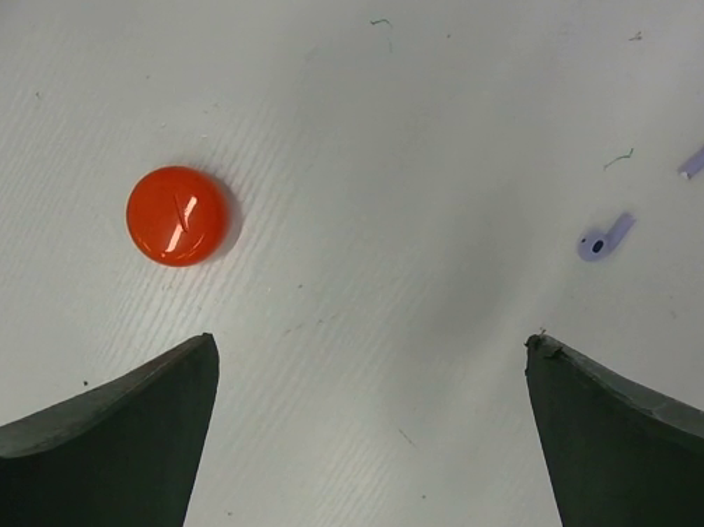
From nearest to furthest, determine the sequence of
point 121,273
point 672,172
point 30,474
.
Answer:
point 30,474, point 672,172, point 121,273

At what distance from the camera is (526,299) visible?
0.896 feet

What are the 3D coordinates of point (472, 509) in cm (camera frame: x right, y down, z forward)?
(6.4, 13.1, 28.2)

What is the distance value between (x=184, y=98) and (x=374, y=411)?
18.7cm

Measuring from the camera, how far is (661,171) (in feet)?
0.87

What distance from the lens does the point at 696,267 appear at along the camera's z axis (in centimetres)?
26.5

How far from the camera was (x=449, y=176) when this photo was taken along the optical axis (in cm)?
27.3

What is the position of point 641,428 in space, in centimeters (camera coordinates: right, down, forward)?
(4.6, 2.6, 8.3)

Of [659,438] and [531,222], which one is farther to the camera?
[531,222]

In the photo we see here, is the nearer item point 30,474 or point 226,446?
point 30,474

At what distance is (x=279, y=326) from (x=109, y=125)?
0.439 feet

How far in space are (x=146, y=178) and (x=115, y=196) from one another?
29mm

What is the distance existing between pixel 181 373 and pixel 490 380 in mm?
192

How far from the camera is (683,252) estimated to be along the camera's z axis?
0.870ft

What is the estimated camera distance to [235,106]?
27.9 centimetres

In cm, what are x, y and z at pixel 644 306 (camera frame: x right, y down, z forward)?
(14.8, 2.2, 26.8)

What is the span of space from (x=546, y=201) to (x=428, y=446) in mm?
140

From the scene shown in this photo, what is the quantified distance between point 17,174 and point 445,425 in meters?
0.26

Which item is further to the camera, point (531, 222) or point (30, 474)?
point (531, 222)

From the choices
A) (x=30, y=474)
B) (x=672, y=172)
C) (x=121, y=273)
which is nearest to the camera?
(x=30, y=474)

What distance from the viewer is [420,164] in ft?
0.90

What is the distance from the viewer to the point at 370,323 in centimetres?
28.0

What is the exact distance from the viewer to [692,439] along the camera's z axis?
7.5 centimetres
